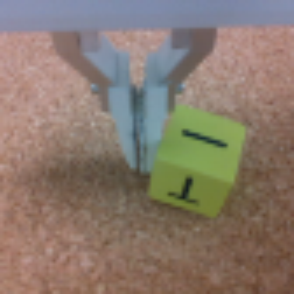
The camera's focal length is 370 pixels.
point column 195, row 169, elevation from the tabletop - 3.6 cm
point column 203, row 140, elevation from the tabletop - 3.5 cm
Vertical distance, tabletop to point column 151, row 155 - 2.6 cm
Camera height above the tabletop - 16.1 cm
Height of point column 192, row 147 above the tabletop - 3.7 cm
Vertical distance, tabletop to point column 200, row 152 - 3.7 cm
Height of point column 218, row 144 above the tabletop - 3.4 cm
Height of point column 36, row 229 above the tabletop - 0.0 cm
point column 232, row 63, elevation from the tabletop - 0.0 cm
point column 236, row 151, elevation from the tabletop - 3.5 cm
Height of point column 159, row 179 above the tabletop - 2.2 cm
